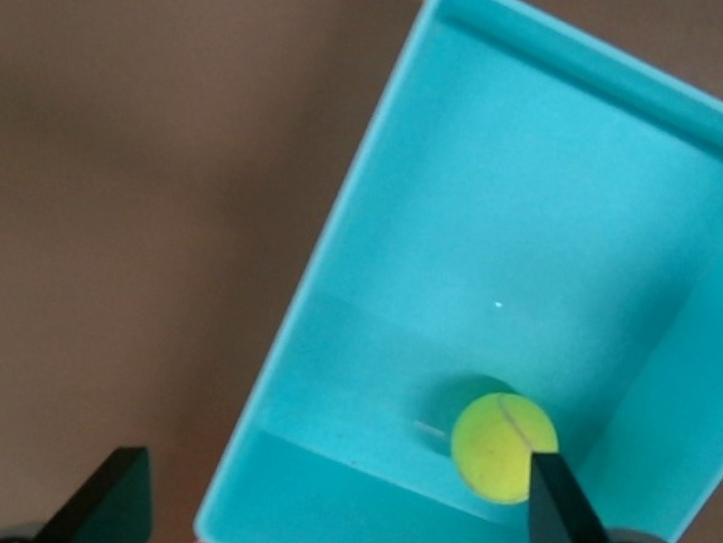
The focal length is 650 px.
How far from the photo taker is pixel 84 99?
1.156 ft

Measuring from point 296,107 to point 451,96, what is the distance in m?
0.084

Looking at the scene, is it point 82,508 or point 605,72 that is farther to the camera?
point 605,72

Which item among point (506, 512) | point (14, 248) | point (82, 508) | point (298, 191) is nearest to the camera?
point (82, 508)

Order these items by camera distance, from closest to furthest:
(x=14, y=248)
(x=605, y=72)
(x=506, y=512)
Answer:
(x=605, y=72)
(x=14, y=248)
(x=506, y=512)

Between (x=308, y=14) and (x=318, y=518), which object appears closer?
(x=308, y=14)

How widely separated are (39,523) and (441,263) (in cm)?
33.3

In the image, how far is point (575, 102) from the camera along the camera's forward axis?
1.105ft

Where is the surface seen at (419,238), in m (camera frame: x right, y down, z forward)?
(0.034, -0.020, 0.373)

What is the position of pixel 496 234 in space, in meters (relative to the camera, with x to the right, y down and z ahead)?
(0.078, -0.021, 0.368)

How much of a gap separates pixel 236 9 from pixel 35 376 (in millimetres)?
262

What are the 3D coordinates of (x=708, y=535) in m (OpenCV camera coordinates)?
(0.233, 0.177, 0.432)

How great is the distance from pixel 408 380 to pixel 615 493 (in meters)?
0.135

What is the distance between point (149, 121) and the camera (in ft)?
1.163

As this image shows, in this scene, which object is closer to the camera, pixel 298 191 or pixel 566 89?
pixel 566 89

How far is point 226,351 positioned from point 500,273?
0.173 metres

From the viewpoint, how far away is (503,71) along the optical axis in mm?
333

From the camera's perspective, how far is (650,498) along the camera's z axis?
1.105ft

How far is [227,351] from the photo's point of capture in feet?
1.326

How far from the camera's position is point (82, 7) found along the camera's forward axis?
33.5cm

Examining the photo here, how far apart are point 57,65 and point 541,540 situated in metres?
0.335

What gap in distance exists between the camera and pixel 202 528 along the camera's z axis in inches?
13.08

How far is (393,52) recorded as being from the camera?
333 mm
